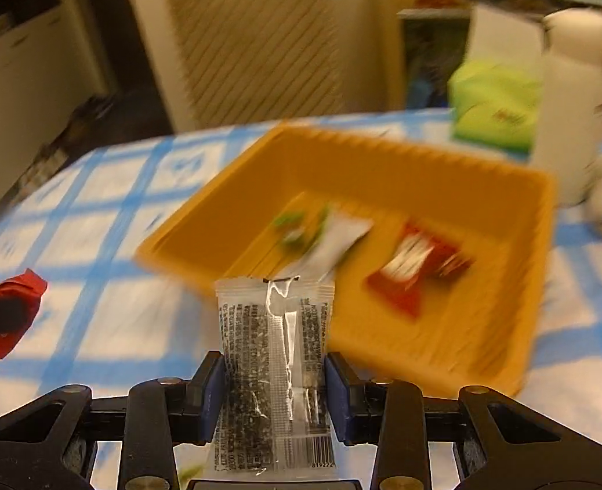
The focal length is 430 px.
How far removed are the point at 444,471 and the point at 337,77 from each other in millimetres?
1043

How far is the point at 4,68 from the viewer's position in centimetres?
190.1

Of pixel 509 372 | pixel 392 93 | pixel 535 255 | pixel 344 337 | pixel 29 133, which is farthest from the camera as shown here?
pixel 29 133

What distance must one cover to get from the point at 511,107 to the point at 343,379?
0.427 meters

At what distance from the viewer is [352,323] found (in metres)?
0.315

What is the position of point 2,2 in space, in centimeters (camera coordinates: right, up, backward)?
(-188.9, 159.9, -197.4)

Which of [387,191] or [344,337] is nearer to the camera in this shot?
[344,337]

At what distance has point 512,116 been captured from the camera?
16.57 inches

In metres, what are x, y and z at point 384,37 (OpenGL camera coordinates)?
(0.227, 0.549, -1.044)

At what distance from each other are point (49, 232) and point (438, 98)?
0.910 m

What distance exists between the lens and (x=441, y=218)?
373mm

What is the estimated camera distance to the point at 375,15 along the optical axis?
3.731ft

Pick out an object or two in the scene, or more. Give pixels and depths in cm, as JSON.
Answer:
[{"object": "red packet", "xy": [28, 291], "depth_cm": 19.4}]

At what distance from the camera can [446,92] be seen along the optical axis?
1.050 metres

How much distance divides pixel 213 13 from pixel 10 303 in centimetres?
103.5

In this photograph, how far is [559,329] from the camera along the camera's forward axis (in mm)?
278

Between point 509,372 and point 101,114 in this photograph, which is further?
point 101,114

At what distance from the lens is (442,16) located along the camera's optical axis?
0.796 meters
